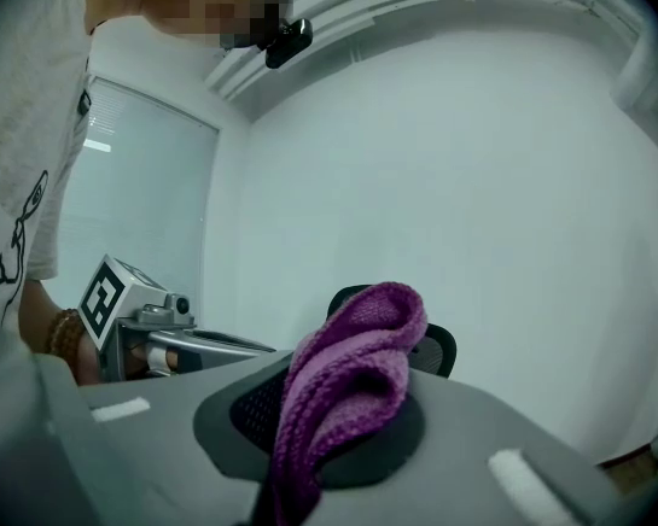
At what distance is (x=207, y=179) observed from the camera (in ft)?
4.102

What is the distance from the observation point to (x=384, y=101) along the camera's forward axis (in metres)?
0.908

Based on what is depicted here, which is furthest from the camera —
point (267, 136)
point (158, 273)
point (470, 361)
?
point (267, 136)

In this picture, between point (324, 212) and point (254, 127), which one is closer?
point (324, 212)

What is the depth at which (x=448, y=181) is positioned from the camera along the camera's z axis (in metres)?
0.744

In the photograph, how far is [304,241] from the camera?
3.577 ft

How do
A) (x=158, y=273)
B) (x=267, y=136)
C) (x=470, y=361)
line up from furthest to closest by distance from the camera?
(x=267, y=136)
(x=158, y=273)
(x=470, y=361)

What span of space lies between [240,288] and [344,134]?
134.7 cm

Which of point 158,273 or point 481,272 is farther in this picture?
point 158,273

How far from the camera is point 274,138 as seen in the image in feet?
4.416

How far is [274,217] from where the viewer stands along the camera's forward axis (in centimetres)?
123.7

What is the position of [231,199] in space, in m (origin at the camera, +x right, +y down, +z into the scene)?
(-0.851, -0.559, 1.421)

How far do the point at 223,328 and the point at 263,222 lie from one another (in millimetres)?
897

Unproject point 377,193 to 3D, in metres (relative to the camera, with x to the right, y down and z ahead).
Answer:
(0.254, -0.362, 0.907)

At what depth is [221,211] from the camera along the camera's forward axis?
134.5 cm

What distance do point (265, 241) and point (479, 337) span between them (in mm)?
1360

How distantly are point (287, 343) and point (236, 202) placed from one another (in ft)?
4.127

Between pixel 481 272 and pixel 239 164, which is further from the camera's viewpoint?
pixel 239 164

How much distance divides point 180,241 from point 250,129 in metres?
1.362

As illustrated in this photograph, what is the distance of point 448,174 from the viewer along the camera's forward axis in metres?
0.744

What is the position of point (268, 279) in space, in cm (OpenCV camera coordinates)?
(-41.5, 11.3, 120.8)

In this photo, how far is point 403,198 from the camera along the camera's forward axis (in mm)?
842

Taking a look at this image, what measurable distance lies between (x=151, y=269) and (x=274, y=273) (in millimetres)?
852
